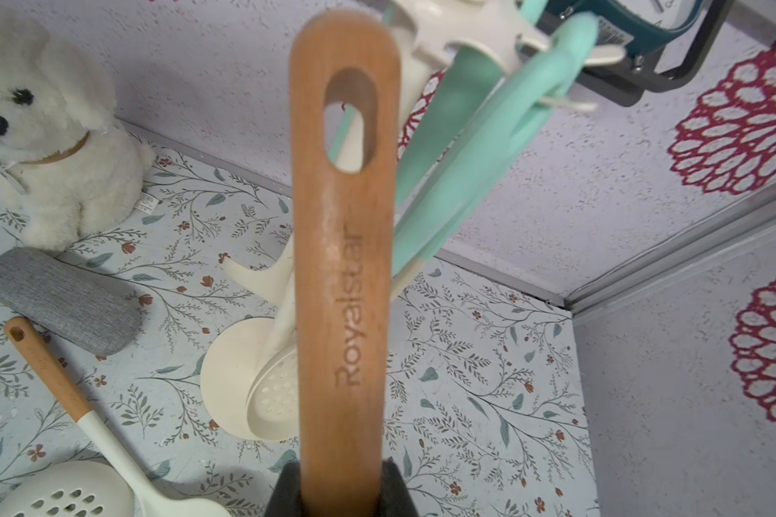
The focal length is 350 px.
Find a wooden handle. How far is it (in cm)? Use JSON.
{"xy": [345, 52], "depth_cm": 5.9}
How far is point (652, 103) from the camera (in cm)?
40.0
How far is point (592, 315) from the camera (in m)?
0.63
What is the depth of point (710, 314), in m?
0.46
